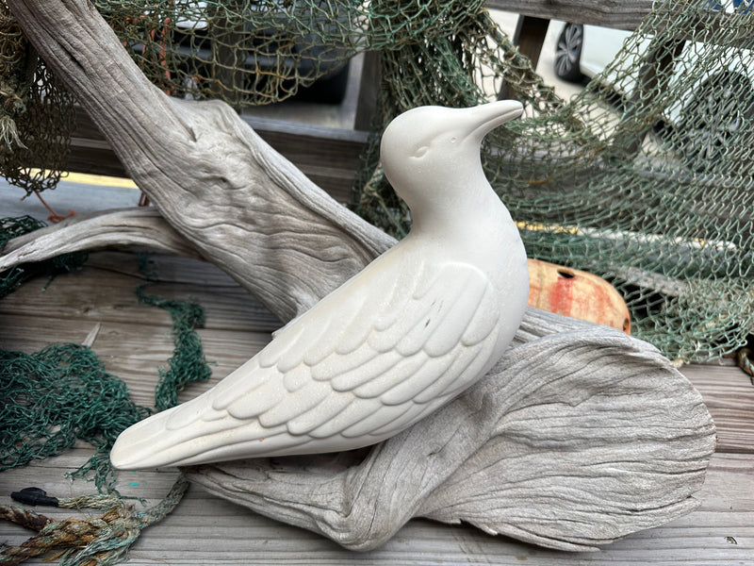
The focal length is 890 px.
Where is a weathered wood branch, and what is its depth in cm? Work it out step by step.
Location: (513, 453)
Edges: (192, 479), (705, 415)
Size in the image = √((705 − 192)² + (479 − 415)²) = 517 px
Actual size ≈ 34.9 cm
Distance = focal length × actual size / size in the image = 890 × 34.9 / 517 = 60.1 cm
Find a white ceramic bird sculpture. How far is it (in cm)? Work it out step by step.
Location: (373, 319)
Edges: (124, 469), (520, 112)
Size in the image = √((520 − 124)² + (469 − 112)²) = 533 px
Actual size ≈ 32.7 cm
Distance = focal length × actual size / size in the image = 890 × 32.7 / 533 = 54.6 cm
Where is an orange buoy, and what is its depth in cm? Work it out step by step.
Location: (576, 295)
Edges: (529, 275), (630, 317)
Size in the image = √((630 − 529)² + (317 − 275)²) = 109 px
Actual size ≈ 9.7 cm
Distance = focal length × actual size / size in the image = 890 × 9.7 / 109 = 79.2 cm
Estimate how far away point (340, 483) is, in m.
0.593
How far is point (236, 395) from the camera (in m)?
0.553
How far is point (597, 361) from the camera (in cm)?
60.2
